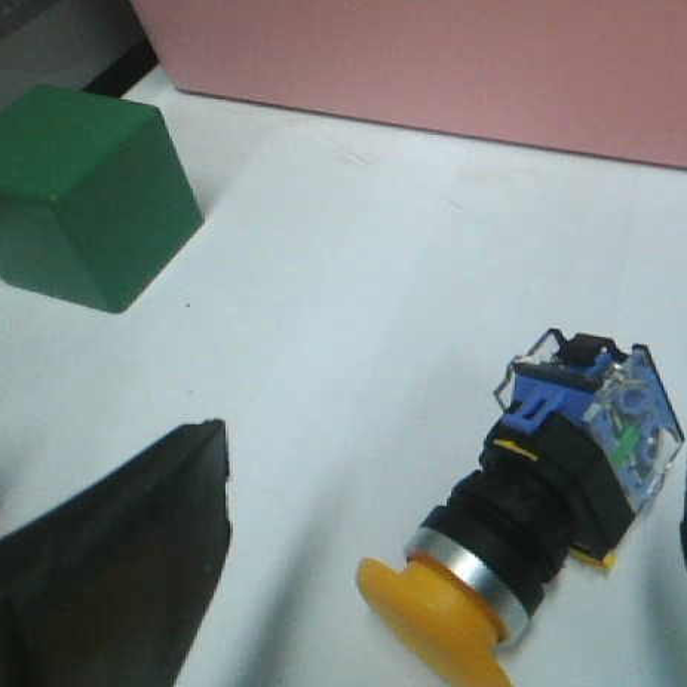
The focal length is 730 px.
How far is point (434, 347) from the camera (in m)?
0.223
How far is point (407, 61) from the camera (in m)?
0.272
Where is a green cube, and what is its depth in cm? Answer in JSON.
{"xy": [86, 205], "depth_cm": 21.1}
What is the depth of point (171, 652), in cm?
9.1
